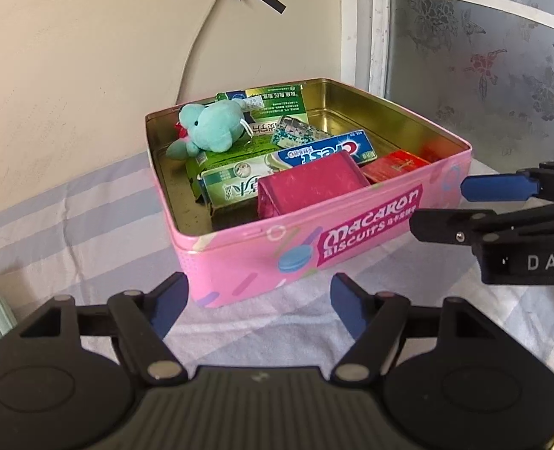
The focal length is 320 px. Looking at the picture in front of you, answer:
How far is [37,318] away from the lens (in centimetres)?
7.4

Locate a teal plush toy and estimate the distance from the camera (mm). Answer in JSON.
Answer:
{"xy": [210, 128], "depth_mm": 349}

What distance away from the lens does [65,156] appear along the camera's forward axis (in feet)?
1.298

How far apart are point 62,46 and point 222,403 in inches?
18.34

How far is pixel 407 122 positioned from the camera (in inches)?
14.37

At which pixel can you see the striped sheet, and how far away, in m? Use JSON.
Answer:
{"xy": [52, 228], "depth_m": 0.314}

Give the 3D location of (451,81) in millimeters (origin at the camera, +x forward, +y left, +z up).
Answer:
(483, -329, 259)

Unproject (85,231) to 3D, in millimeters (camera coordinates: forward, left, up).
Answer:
(309, 212, -10)

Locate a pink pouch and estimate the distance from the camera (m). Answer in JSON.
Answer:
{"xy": [308, 185], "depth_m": 0.278}

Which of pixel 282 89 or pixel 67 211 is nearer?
pixel 67 211

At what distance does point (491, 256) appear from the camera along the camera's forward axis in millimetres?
112

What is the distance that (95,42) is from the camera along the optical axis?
334mm

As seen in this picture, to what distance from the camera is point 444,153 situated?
323 mm

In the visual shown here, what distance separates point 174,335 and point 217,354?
0.036m

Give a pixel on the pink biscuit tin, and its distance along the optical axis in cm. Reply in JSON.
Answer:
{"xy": [308, 245], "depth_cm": 23.3}

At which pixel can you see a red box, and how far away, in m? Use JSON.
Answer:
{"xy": [393, 167], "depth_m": 0.336}

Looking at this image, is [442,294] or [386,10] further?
[386,10]

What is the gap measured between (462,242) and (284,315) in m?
0.138

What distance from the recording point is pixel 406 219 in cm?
27.5

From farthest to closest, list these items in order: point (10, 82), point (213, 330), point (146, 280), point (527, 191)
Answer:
point (10, 82) > point (146, 280) > point (213, 330) > point (527, 191)

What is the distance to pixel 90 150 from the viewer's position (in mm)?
417

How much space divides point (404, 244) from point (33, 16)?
523 mm
